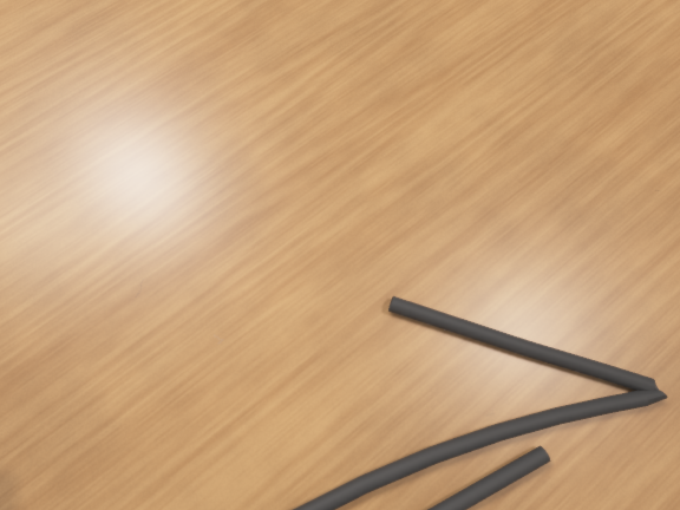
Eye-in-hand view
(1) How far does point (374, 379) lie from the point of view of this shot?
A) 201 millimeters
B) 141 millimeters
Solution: A
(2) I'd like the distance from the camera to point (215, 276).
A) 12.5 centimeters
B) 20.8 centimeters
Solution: B
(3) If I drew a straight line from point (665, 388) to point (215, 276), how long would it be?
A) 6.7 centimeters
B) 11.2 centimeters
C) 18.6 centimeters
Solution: C
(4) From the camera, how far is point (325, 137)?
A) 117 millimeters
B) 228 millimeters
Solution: B
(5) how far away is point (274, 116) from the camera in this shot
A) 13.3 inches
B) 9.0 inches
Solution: B
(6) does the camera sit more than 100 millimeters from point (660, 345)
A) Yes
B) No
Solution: A
